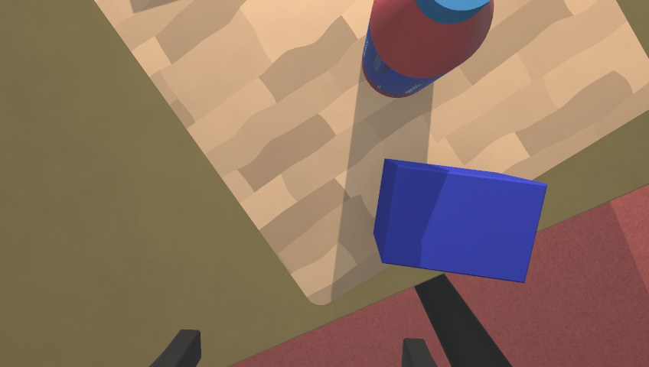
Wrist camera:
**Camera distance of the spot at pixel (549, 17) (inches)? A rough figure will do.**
9

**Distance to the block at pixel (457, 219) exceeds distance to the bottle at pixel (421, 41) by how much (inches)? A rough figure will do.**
2

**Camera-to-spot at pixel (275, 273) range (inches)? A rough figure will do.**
11

